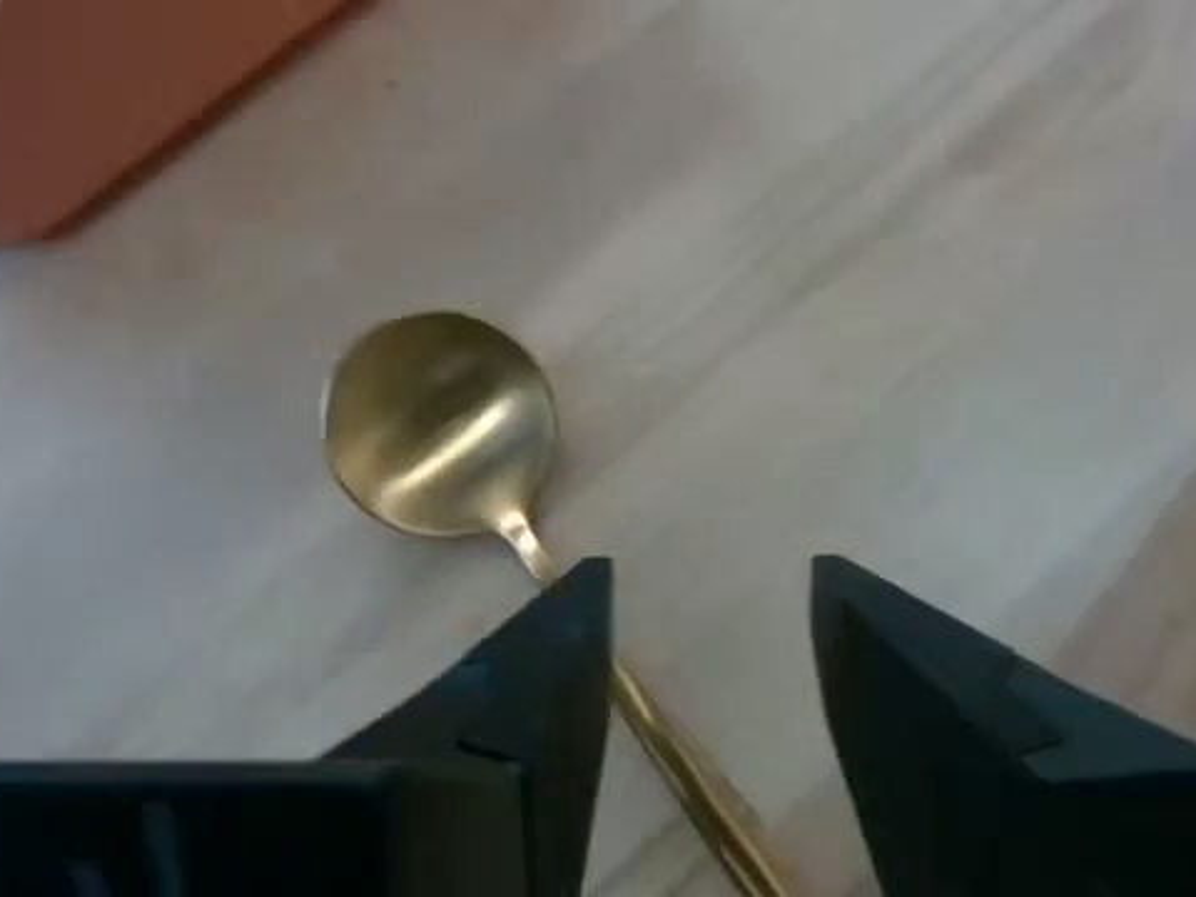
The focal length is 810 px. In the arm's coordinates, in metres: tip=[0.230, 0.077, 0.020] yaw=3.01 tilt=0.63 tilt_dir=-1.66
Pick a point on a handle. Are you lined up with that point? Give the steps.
Handle: at (698, 783)
Spot straight below the gripper: (711, 618)
Offset right in the image ≈ -0.002 m
Offset up in the image ≈ -0.028 m
Image right, in the arm's axes = (cos(yaw), sin(yaw)) = (cos(3.01), sin(3.01)) = (-0.991, 0.131)
Image up, in the arm's axes = (-sin(yaw), cos(yaw)) = (-0.131, -0.991)
Move = offset right × image right + offset up × image up = -0.002 × (-0.991, 0.131) + (-0.028) × (-0.131, -0.991) = (0.006, 0.027) m
New position = tip + move = (0.230, 0.077) + (0.006, 0.027) = (0.236, 0.104) m
Distance to move = √(0.006² + 0.027²) = 0.028 m
Lined up (within 0.02 m)? 0.028 ≥ 0.02, so no
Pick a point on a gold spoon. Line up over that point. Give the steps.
Gold spoon: at (437, 414)
Spot straight below the gripper: (711, 618)
Offset right in the image ≈ -0.047 m
Offset up in the image ≈ 0.034 m
Image right, in the arm's axes = (cos(yaw), sin(yaw)) = (cos(3.01), sin(3.01)) = (-0.991, 0.131)
Image up, in the arm's axes = (-sin(yaw), cos(yaw)) = (-0.131, -0.991)
Move = offset right × image right + offset up × image up = -0.047 × (-0.991, 0.131) + 0.034 × (-0.131, -0.991) = (0.042, -0.040) m
New position = tip + move = (0.230, 0.077) + (0.042, -0.040) = (0.272, 0.037) m
Distance to move = √(0.042² + (-0.040)²) = 0.058 m
Lined up before moving (within 0.02 m)? 0.058 ≥ 0.02, so no
